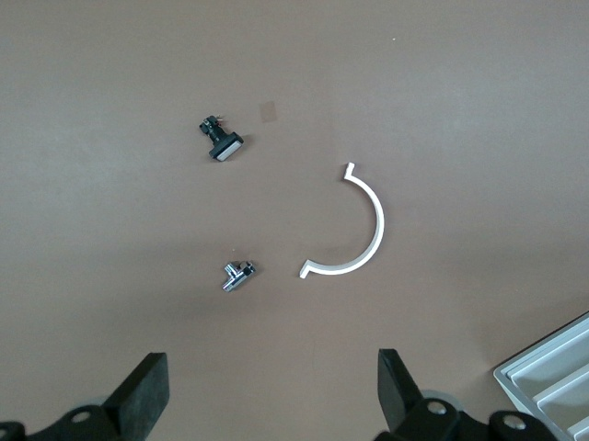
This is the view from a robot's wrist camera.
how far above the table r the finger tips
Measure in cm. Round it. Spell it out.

Forty-one centimetres

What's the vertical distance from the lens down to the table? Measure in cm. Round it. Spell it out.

Fifty-six centimetres

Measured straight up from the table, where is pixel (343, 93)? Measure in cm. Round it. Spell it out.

Zero centimetres

